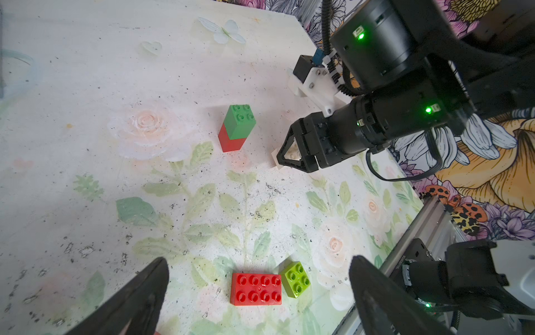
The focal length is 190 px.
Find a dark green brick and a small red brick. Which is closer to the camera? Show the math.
Dark green brick: pixel (240, 121), depth ≈ 26.4 cm
Small red brick: pixel (257, 290), depth ≈ 23.6 cm
Comparison: 23.6 < 26.4
Closer to the camera: small red brick
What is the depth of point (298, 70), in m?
0.270
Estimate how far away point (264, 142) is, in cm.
36.8
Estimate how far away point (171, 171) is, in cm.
27.2
